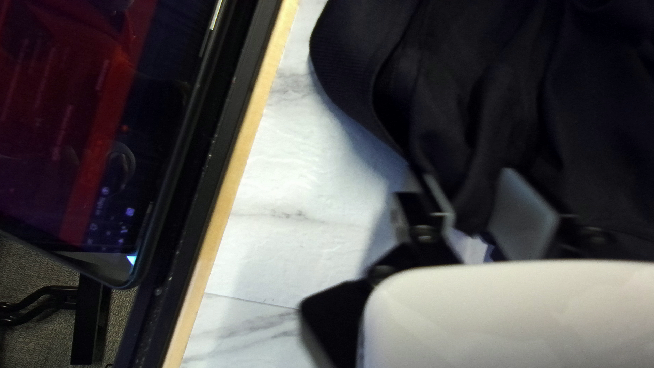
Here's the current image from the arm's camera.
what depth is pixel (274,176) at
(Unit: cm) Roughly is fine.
About 17cm.
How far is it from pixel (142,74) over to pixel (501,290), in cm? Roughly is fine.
About 15cm.
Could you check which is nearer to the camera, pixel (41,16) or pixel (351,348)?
Pixel (351,348).
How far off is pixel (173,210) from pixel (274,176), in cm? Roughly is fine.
About 5cm.
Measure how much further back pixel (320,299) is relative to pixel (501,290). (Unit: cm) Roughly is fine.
About 3cm.
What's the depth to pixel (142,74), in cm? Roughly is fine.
About 15cm.
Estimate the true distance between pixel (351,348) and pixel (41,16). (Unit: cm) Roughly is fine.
About 18cm.
